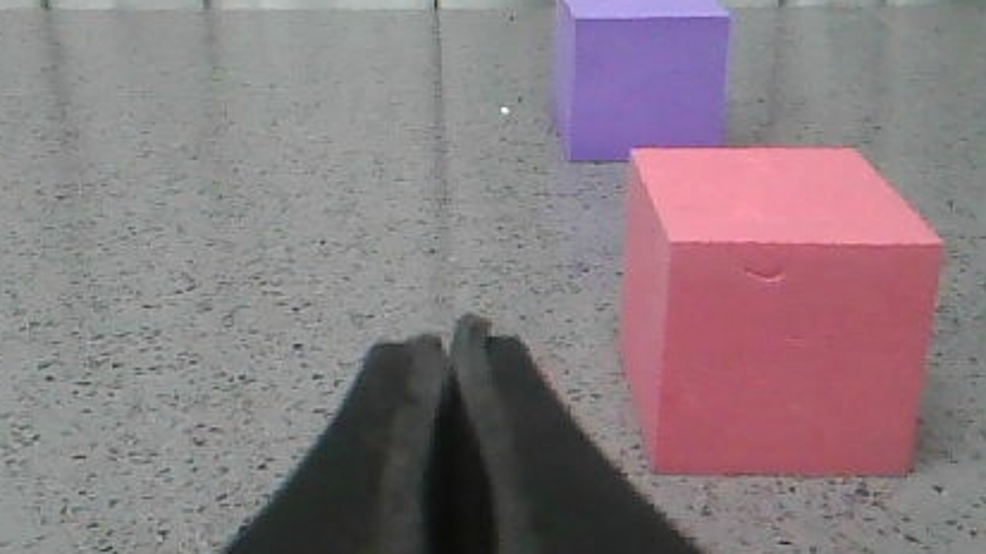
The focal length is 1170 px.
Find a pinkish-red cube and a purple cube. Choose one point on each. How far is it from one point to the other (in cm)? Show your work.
Pinkish-red cube: at (784, 271), depth: about 25.7 cm
Purple cube: at (641, 77), depth: about 45.5 cm
Difference across the image: about 5.4 cm
Depth difference = 45.5 - 25.7 = 19.8 cm
Distance = sqrt(difference across the image^2 + depth difference^2) = sqrt(5.4^2 + 19.8^2) = 20.5 cm
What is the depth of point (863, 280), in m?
0.26
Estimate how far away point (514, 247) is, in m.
0.39
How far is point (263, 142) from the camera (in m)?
0.49
